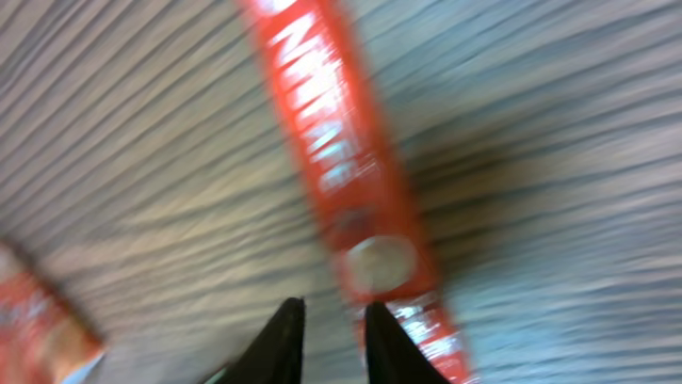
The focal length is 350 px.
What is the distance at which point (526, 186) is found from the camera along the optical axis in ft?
0.319

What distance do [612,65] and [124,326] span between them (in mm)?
199

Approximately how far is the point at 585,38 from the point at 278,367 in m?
0.106

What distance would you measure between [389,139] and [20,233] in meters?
0.176

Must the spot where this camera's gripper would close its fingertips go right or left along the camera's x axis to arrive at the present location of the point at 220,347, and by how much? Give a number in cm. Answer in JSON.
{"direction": "left", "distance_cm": 4.7}

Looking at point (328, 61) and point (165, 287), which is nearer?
point (328, 61)

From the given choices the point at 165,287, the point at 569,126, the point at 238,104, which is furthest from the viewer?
the point at 165,287

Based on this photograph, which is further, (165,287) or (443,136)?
(165,287)

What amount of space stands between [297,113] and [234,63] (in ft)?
0.107

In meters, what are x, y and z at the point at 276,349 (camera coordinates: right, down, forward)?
(-0.012, 0.030, 0.066)

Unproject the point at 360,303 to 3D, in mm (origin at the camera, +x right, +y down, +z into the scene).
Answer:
(7, 35, 109)

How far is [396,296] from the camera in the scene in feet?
0.341

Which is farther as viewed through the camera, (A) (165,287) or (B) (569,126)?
(A) (165,287)

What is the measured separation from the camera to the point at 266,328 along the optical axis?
75mm

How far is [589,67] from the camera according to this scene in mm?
88

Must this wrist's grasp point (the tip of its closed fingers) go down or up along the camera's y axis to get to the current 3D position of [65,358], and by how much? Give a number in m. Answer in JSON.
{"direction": "down", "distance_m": 0.035}

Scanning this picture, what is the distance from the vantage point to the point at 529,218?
0.323ft

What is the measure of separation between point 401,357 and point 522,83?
77 millimetres

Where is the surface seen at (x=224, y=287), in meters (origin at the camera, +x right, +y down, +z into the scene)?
(-0.044, 0.037, 0.132)

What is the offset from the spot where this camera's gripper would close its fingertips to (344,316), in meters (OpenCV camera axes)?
(0.003, 0.009, 0.025)

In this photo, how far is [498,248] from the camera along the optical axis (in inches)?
4.03

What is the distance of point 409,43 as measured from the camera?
0.099m

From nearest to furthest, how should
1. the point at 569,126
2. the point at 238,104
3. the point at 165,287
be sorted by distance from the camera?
the point at 569,126 → the point at 238,104 → the point at 165,287

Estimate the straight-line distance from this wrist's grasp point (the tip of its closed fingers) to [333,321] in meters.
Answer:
0.029

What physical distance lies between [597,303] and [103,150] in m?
0.179

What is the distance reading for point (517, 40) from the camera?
0.301ft

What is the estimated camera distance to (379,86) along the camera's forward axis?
4.08 inches
